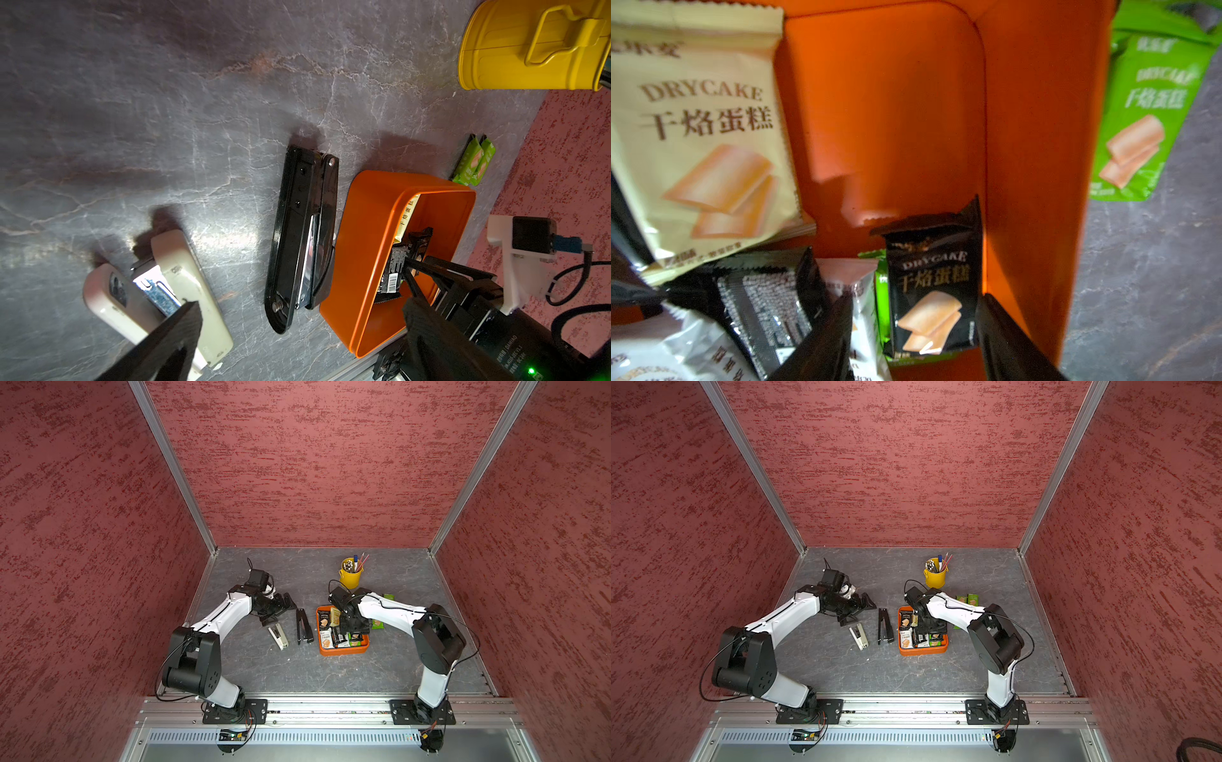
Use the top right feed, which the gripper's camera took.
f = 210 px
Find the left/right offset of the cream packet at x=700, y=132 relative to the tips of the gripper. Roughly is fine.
left by 0.07 m
